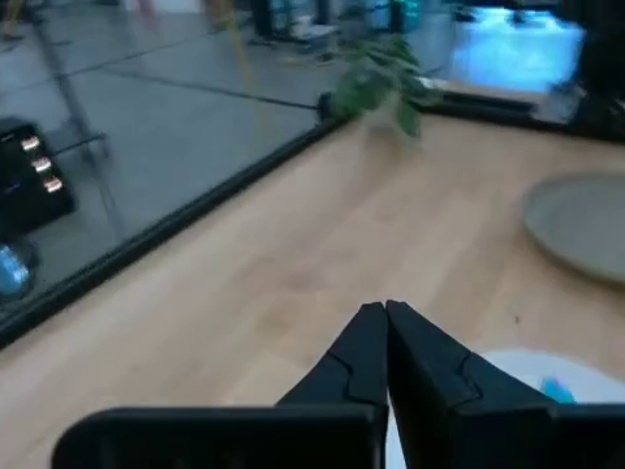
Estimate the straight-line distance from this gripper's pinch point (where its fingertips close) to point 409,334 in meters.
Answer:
0.026

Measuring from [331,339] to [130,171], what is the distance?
202.4 cm

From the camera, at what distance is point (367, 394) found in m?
0.061

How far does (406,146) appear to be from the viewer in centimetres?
62.8

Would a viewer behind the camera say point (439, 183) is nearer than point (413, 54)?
Yes

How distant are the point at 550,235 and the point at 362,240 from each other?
0.646ft

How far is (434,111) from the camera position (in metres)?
0.719

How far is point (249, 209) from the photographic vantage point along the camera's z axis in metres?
0.526

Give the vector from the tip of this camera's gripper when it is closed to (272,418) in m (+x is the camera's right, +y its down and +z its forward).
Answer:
(-0.021, -0.005, -0.073)

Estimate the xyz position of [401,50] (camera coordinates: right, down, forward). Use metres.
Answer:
(0.138, -0.283, 0.640)

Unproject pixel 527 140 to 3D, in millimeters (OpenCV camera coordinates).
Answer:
(329, -144, 620)

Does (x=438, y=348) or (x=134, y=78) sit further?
(x=134, y=78)

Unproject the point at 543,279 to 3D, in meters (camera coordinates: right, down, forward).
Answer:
(0.221, 0.043, 0.386)

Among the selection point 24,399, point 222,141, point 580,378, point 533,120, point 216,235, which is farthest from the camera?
point 222,141

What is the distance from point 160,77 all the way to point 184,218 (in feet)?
10.300

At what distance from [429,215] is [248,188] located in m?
0.239

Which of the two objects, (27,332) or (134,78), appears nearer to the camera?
(27,332)

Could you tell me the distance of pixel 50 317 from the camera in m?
0.404

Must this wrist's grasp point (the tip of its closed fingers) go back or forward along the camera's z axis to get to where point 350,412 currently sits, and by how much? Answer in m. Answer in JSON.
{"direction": "back", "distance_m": 0.073}

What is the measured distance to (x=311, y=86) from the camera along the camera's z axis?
2922 millimetres

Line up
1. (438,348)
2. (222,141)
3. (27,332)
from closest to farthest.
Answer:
(438,348) < (27,332) < (222,141)

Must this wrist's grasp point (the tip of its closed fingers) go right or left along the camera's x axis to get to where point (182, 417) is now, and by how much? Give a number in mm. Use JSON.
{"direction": "left", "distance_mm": 28}

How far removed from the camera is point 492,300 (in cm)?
37.3

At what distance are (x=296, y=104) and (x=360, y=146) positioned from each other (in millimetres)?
2156

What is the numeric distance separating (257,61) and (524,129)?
10.436 feet

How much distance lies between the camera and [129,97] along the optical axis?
2.955m

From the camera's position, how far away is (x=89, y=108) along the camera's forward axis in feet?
9.334
